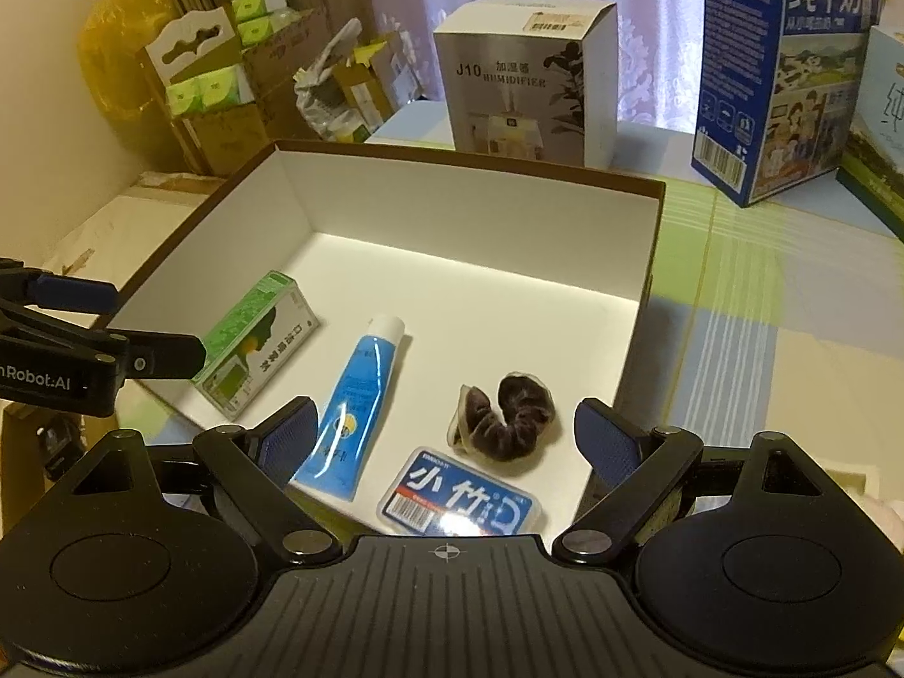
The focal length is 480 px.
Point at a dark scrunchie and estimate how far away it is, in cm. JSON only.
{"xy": [477, 428], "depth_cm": 27.9}
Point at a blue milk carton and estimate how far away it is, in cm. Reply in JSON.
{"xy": [792, 6], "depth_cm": 26.6}
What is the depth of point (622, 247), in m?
0.33
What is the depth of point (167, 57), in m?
1.09
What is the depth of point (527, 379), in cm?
29.7
